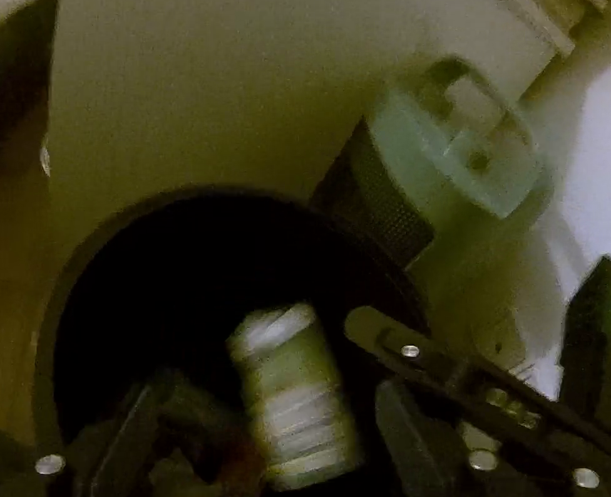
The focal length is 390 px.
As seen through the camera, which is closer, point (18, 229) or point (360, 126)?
point (360, 126)

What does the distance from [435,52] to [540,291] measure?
0.311 metres

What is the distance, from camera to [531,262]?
44.2cm

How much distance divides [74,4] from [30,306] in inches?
20.70

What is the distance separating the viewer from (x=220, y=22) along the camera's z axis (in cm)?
33.1

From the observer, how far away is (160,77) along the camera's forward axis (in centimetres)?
36.7

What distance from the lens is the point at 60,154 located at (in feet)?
1.373

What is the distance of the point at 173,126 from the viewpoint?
1.379 feet

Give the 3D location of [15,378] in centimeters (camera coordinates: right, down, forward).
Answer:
(-47.6, 20.5, 47.6)

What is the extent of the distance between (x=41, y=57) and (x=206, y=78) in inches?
29.45

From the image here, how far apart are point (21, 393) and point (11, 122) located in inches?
24.89

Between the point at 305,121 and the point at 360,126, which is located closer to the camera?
the point at 360,126

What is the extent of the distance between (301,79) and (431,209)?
0.205 m

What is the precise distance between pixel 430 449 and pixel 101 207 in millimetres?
543

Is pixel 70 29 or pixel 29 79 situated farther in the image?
pixel 29 79

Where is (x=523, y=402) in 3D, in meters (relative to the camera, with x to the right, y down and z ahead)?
(0.076, 0.050, 0.109)

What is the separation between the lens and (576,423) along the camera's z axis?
9.9 centimetres

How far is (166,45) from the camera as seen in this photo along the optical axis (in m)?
0.340

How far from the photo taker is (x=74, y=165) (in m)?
0.436

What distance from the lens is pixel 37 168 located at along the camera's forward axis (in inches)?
28.73

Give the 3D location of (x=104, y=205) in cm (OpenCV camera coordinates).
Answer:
(-28.7, -6.8, 50.0)

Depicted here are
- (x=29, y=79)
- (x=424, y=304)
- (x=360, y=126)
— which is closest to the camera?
(x=424, y=304)

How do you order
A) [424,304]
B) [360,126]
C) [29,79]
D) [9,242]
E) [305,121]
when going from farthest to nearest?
1. [29,79]
2. [9,242]
3. [305,121]
4. [360,126]
5. [424,304]
